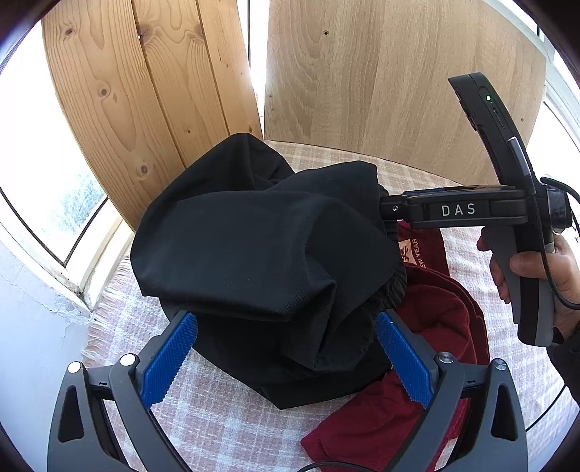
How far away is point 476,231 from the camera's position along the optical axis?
9.61 inches

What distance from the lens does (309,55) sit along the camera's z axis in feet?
0.822

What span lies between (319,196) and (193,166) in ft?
0.348

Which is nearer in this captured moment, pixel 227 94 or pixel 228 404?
pixel 228 404

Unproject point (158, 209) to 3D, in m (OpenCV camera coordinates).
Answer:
(-0.092, -0.027, 0.143)

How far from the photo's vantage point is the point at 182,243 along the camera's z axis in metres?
0.128

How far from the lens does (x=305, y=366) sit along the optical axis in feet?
0.376

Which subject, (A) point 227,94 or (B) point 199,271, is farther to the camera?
(A) point 227,94

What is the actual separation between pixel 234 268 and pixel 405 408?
0.155m

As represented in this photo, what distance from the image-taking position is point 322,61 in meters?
0.254

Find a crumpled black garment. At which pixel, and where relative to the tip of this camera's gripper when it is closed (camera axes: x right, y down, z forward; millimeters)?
[261,247], offset (-12, -34, -17)

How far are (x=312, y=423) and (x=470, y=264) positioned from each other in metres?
0.254

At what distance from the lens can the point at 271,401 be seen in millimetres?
137

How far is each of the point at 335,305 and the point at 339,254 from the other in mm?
27

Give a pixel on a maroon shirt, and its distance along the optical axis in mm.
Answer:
(442, 312), 139 mm

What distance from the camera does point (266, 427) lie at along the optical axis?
134 millimetres

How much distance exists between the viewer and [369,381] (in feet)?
0.441

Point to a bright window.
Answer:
[36, 163]

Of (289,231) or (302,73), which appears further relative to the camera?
(302,73)

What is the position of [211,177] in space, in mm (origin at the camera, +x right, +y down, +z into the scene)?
(-60, -56, 168)

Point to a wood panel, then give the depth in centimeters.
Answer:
(399, 91), 25.3 centimeters
